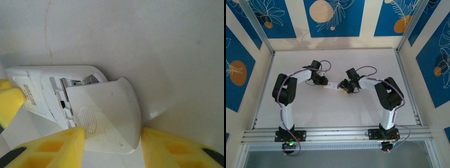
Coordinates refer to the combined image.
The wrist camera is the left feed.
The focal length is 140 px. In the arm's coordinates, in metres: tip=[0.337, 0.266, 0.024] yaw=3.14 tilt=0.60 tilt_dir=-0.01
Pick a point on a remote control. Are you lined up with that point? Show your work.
Remote control: pixel (38, 87)
Spot straight below the gripper: (113, 133)
Gap right in the image ≈ -0.073 m
Gap up in the image ≈ 0.017 m
Image right, in the arm's axes = (cos(yaw), sin(yaw)) = (cos(3.14), sin(3.14)) = (-1.000, 0.002)
Image up, in the arm's axes = (-sin(yaw), cos(yaw)) = (-0.002, -1.000)
Move = gap right × image right + gap up × image up = -0.073 × (-1.000, 0.002) + 0.017 × (-0.002, -1.000) = (0.073, -0.017) m
Target = tip + move = (0.337, 0.266) + (0.073, -0.017) = (0.410, 0.249) m
Distance to move = √(0.073² + (-0.017)²) = 0.075 m
Lined up (within 0.02 m)? 0.075 ≥ 0.02, so no
